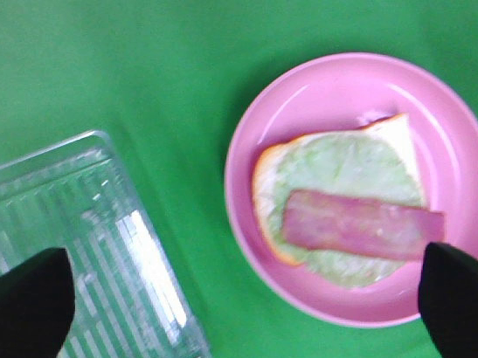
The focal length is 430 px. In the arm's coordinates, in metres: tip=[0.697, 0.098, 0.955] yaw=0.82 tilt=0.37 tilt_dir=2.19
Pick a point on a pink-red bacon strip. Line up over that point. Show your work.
Pink-red bacon strip: at (369, 227)
Going straight down, the gripper lands at: (218, 201)
Offset right in the picture ≈ 0.113 m
Offset up in the picture ≈ -0.016 m
Picture right, in the arm's axes = (cos(yaw), sin(yaw)) = (cos(0.82), sin(0.82)) = (0.682, 0.731)
Picture up, in the arm's axes = (-sin(yaw), cos(yaw)) = (-0.731, 0.682)
Move = offset right * picture right + offset up * picture up = 0.113 * (0.682, 0.731) + (-0.016) * (-0.731, 0.682) = (0.089, 0.072) m
Target = tip + move = (0.697, 0.098) + (0.089, 0.072) = (0.786, 0.170) m
Distance to move = sqrt(0.089^2 + 0.072^2) = 0.114 m
Lined up before moving (within 0.02 m)? 0.114 >= 0.02, so no
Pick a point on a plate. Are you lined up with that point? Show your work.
Plate: at (338, 92)
Going straight down, the gripper lands at: (218, 201)
Offset right in the picture ≈ 0.095 m
Offset up in the picture ≈ 0.090 m
Picture right, in the arm's axes = (cos(yaw), sin(yaw)) = (cos(0.82), sin(0.82)) = (0.682, 0.731)
Picture up, in the arm's axes = (-sin(yaw), cos(yaw)) = (-0.731, 0.682)
Move = offset right * picture right + offset up * picture up = 0.095 * (0.682, 0.731) + 0.090 * (-0.731, 0.682) = (-0.001, 0.131) m
Target = tip + move = (0.697, 0.098) + (-0.001, 0.131) = (0.696, 0.229) m
Distance to move = sqrt((-0.001)^2 + 0.131^2) = 0.131 m
Lined up (within 0.02 m)? 0.131 >= 0.02, so no
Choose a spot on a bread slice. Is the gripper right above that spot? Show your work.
Bread slice: at (391, 131)
Going straight down, the gripper lands at: (218, 201)
Offset right in the picture ≈ 0.132 m
Offset up in the picture ≈ 0.058 m
Picture right, in the arm's axes = (cos(yaw), sin(yaw)) = (cos(0.82), sin(0.82)) = (0.682, 0.731)
Picture up, in the arm's axes = (-sin(yaw), cos(yaw)) = (-0.731, 0.682)
Move = offset right * picture right + offset up * picture up = 0.132 * (0.682, 0.731) + 0.058 * (-0.731, 0.682) = (0.048, 0.136) m
Target = tip + move = (0.697, 0.098) + (0.048, 0.136) = (0.745, 0.234) m
Distance to move = sqrt(0.048^2 + 0.136^2) = 0.144 m
Lined up (within 0.02 m)? 0.144 >= 0.02, so no
